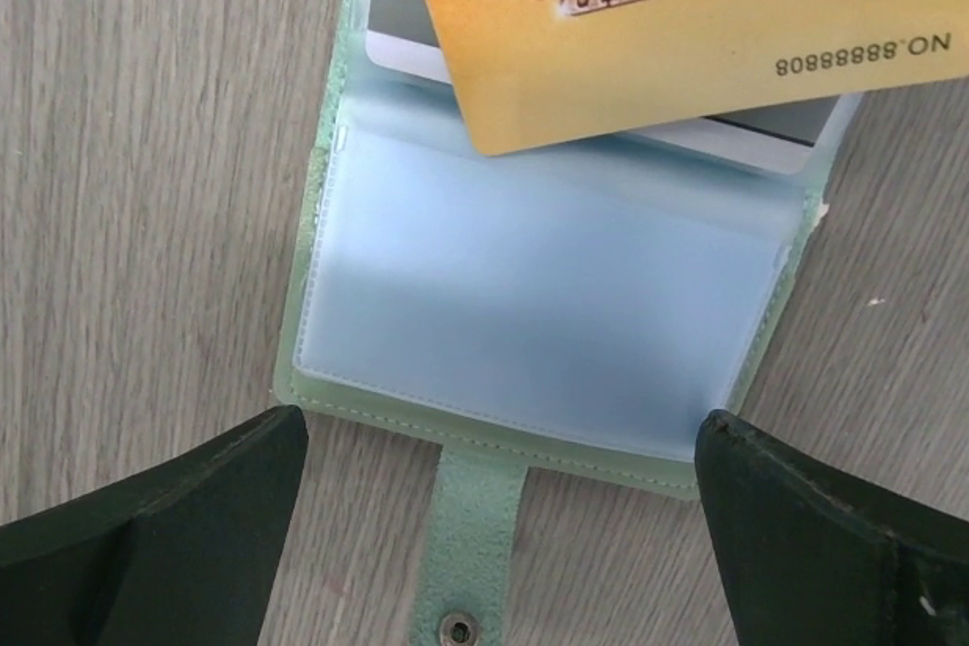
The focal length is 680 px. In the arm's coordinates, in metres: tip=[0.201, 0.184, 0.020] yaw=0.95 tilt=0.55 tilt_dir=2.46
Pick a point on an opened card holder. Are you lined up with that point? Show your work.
Opened card holder: pixel (541, 317)
Going straight down, the gripper lands at: (493, 423)
Gap right in the picture ≈ 0.010 m
Gap up in the picture ≈ 0.026 m
Picture right, in the arm's axes = (cos(yaw), sin(yaw)) = (cos(0.95), sin(0.95)) = (0.582, 0.813)
Picture up, in the arm's axes = (-sin(yaw), cos(yaw)) = (-0.813, 0.582)
Move = gap right × picture right + gap up × picture up = 0.010 × (0.582, 0.813) + 0.026 × (-0.813, 0.582) = (-0.015, 0.023) m
Goal = tip + move = (0.201, 0.184) + (-0.015, 0.023) = (0.186, 0.207) m
Length of the move = √((-0.015)² + 0.023²) = 0.027 m
Lined up (within 0.02 m)? 0.027 ≥ 0.02, so no
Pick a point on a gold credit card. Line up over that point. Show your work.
Gold credit card: pixel (698, 35)
Going straight down, the gripper lands at: (493, 423)
Gap right in the picture ≈ 0.033 m
Gap up in the picture ≈ 0.078 m
Picture right, in the arm's axes = (cos(yaw), sin(yaw)) = (cos(0.95), sin(0.95)) = (0.582, 0.813)
Picture up, in the arm's axes = (-sin(yaw), cos(yaw)) = (-0.813, 0.582)
Move = gap right × picture right + gap up × picture up = 0.033 × (0.582, 0.813) + 0.078 × (-0.813, 0.582) = (-0.044, 0.072) m
Goal = tip + move = (0.201, 0.184) + (-0.044, 0.072) = (0.157, 0.256) m
Length of the move = √((-0.044)² + 0.072²) = 0.084 m
Lined up before moving (within 0.02 m)? 0.084 ≥ 0.02, so no
